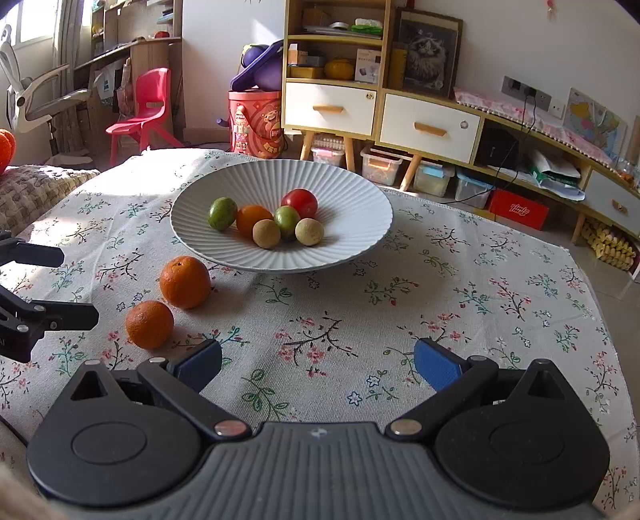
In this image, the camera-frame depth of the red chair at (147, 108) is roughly 1.218 meters.
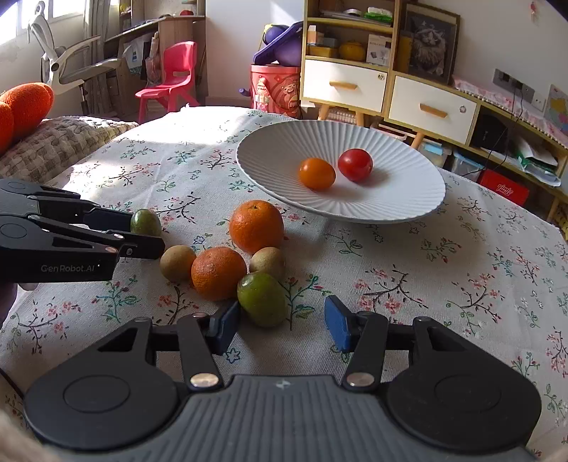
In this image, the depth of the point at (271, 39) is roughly 0.979 meters.
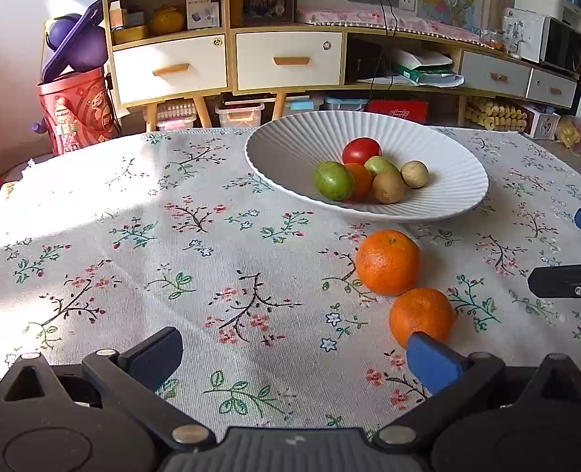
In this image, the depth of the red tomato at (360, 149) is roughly 0.314 meters.
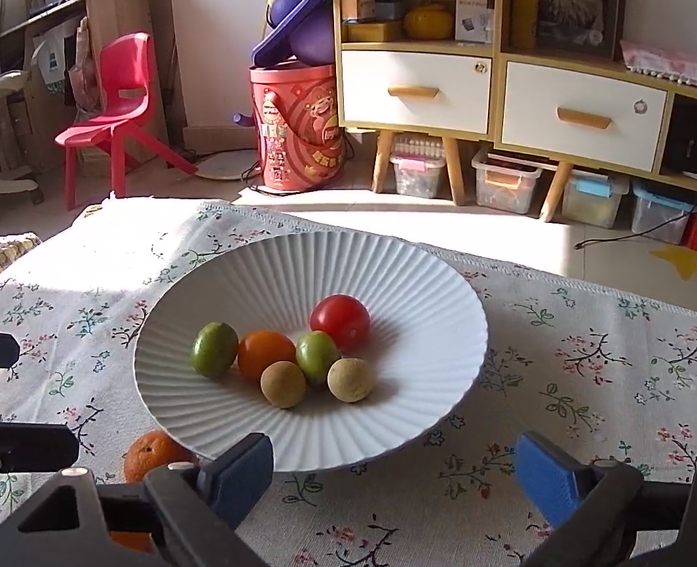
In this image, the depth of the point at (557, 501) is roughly 0.095 meters.
